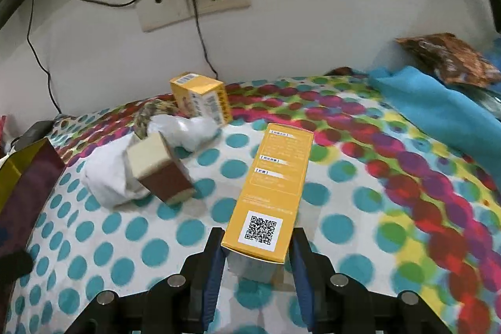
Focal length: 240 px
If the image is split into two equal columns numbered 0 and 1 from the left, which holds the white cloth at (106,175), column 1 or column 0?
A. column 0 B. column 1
A
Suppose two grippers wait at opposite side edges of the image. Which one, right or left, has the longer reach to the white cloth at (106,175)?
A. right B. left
A
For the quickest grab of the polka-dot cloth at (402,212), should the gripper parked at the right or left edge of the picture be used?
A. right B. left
A
